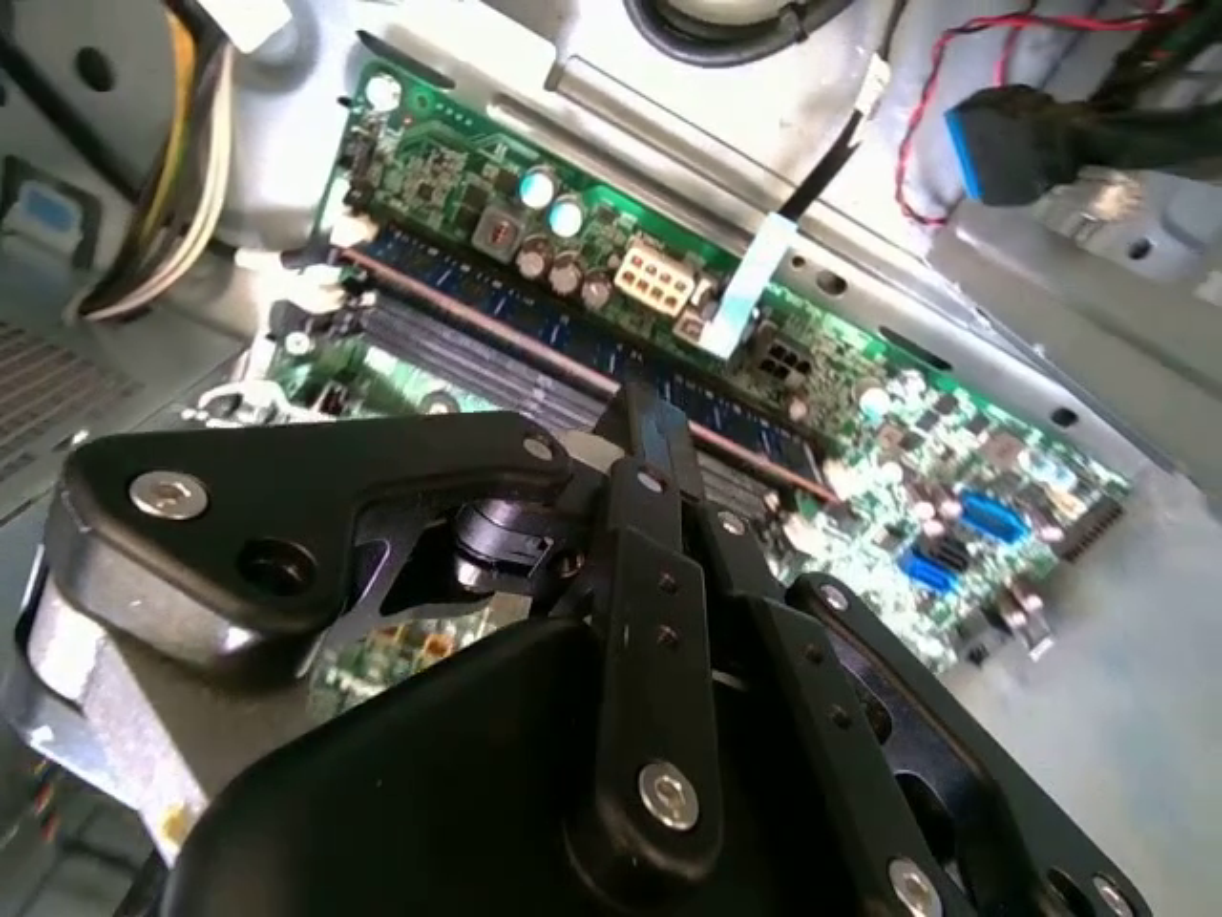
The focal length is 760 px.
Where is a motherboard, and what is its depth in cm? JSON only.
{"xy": [524, 287], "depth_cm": 19.7}
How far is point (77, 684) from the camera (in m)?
0.070
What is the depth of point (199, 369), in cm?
20.5
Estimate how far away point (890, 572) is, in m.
0.246
